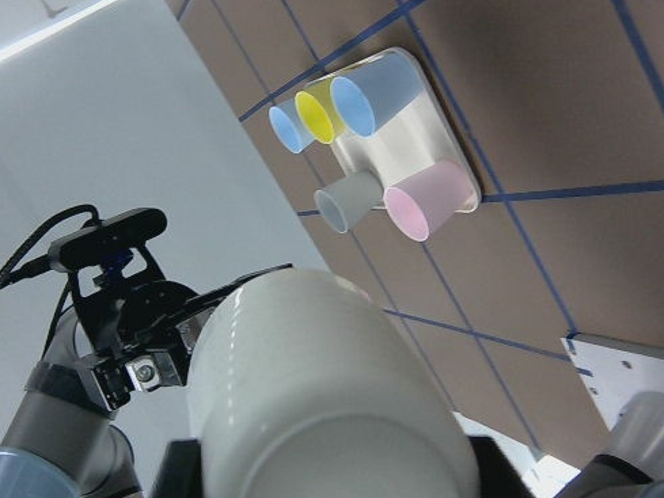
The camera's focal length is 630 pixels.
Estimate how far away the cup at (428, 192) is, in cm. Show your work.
True size ≈ 10.3 cm
Edges: (395, 224), (457, 165)
Size in the image = √((457 - 395)² + (224 - 165)²) = 86 px
Depth = focal length × true size / size in the image = 630 × 10.3 / 86 = 75.5 cm
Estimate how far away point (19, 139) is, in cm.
221.5
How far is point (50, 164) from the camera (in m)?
2.250
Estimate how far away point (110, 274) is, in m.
0.462
